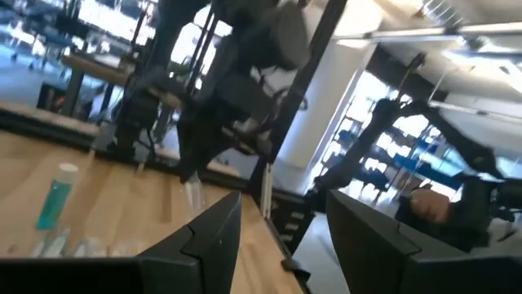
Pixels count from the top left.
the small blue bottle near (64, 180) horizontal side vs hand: left
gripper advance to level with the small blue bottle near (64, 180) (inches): 8.5
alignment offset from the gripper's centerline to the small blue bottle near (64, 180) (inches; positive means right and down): (-10.8, 4.0)
